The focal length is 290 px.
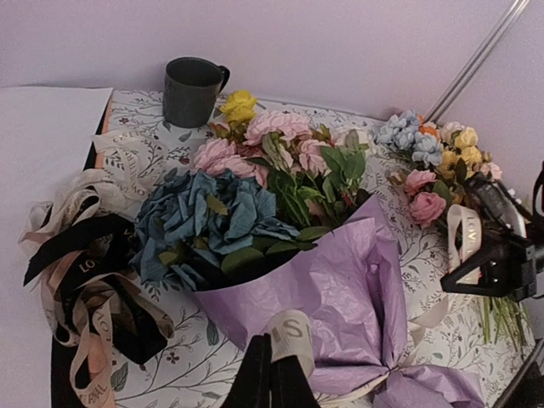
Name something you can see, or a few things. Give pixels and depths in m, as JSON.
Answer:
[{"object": "ribbon", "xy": [290, 335], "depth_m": 0.090}, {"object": "flowers", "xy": [255, 183], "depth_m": 0.316}, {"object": "mug", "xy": [190, 90], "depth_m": 0.378}]

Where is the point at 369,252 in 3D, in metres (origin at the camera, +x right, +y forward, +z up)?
(0.126, 0.347, -0.067)

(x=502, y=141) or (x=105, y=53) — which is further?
(x=502, y=141)

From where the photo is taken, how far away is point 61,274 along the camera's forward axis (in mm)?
214

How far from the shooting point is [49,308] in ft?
0.677

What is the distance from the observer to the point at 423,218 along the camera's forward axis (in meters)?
0.486

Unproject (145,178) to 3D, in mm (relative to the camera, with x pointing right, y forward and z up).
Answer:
(-164, 361, 28)

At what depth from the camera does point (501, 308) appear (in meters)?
0.447

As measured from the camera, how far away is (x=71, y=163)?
1.075ft

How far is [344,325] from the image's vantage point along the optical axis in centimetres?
28.3

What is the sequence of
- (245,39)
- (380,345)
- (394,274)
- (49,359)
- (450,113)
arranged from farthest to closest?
(450,113), (245,39), (394,274), (380,345), (49,359)

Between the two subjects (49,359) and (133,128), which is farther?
(133,128)

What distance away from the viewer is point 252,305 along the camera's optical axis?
0.224 metres

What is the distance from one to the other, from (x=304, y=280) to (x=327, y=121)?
0.431 m

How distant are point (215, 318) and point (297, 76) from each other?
1.652ft

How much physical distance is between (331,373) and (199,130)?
0.391 meters

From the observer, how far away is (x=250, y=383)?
2.52 inches

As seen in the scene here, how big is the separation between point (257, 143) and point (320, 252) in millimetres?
167
